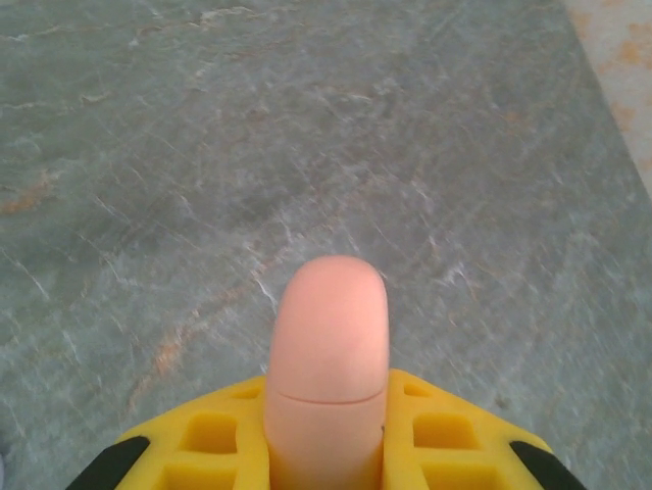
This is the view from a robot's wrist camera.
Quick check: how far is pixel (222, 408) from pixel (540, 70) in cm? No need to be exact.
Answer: 49 cm
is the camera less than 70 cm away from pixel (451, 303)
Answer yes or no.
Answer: yes
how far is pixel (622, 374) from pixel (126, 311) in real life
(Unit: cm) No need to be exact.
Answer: 43 cm
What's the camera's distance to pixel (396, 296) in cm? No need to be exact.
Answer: 27 cm
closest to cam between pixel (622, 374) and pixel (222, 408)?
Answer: pixel (222, 408)
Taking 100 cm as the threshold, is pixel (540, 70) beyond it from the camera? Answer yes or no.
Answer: no
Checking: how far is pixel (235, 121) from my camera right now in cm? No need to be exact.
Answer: 25 cm
